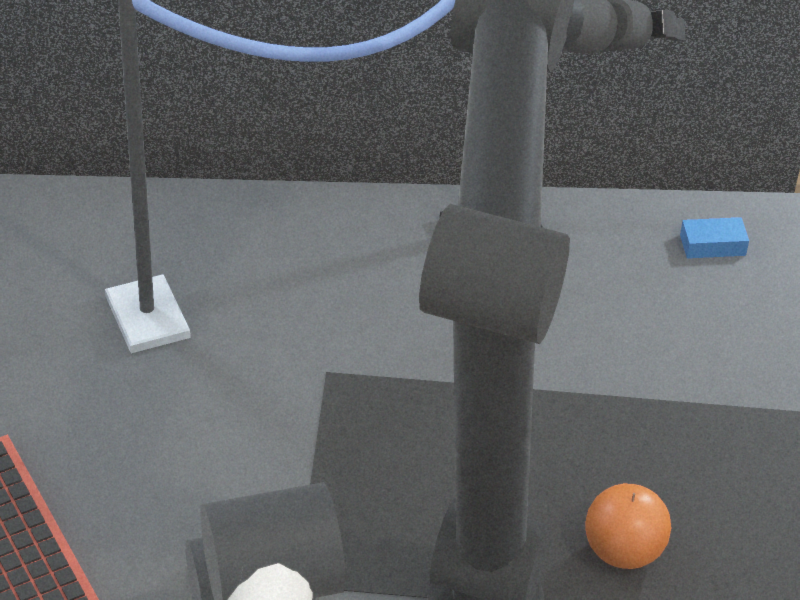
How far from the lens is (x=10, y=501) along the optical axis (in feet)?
6.399

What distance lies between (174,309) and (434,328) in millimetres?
270

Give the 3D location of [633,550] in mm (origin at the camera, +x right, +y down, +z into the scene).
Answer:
(213, 229, 1893)

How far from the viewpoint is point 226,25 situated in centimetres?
230.1

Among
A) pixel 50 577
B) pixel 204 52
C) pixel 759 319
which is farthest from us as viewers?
pixel 204 52

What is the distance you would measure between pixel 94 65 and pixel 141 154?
38.7 centimetres

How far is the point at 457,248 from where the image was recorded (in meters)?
1.440

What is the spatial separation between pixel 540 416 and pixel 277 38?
0.550m

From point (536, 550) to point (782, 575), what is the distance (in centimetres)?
28.9

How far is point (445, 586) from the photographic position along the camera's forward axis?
182.0 centimetres

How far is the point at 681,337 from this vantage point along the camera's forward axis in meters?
2.160

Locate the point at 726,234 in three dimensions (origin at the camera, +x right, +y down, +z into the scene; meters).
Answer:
(0.353, -0.071, 2.243)

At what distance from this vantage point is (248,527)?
150.9 cm

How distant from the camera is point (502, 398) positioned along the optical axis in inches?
61.23

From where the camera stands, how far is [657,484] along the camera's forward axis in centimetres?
201.4

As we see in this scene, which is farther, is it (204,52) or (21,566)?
(204,52)

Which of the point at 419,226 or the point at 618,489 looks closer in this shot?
the point at 618,489

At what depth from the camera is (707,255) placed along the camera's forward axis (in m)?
2.246

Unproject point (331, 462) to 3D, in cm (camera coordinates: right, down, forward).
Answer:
(-6.7, 15.8, 201.8)

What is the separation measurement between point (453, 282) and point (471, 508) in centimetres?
32.6

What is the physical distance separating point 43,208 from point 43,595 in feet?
1.775

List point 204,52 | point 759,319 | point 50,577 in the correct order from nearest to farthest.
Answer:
1. point 50,577
2. point 759,319
3. point 204,52
